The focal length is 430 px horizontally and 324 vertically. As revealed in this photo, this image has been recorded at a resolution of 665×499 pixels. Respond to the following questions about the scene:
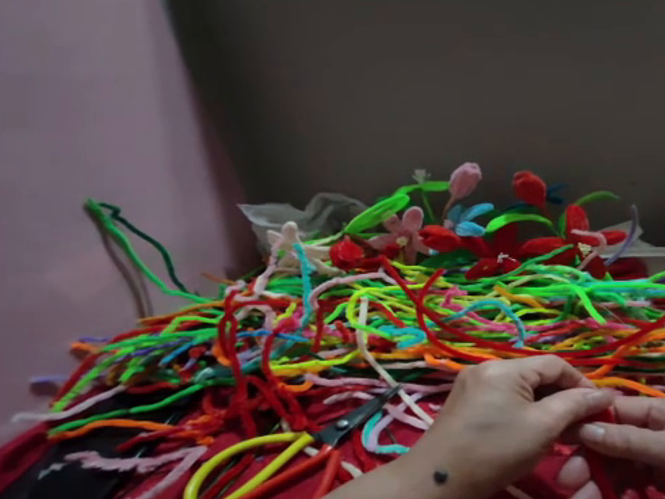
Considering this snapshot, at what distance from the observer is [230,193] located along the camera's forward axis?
0.619m

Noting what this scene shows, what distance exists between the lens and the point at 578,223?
384 millimetres

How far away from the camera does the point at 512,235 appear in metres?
0.425

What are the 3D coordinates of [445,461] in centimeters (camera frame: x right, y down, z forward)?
(4.7, 12.3, 16.8)

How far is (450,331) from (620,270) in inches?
8.53

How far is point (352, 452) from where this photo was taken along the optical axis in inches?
11.51

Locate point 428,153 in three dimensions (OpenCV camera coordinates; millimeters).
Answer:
(143, -185, 642)

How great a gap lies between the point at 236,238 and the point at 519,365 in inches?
19.26

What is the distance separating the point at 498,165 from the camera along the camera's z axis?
589 millimetres

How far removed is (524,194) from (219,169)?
376mm

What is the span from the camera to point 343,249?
0.440 m

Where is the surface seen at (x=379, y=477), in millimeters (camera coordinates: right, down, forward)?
(20, 138, 184)

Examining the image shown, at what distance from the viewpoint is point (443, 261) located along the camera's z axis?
466 mm

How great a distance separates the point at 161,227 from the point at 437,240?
0.284 m

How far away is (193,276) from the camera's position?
0.545m

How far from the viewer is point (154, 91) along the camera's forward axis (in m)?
0.519
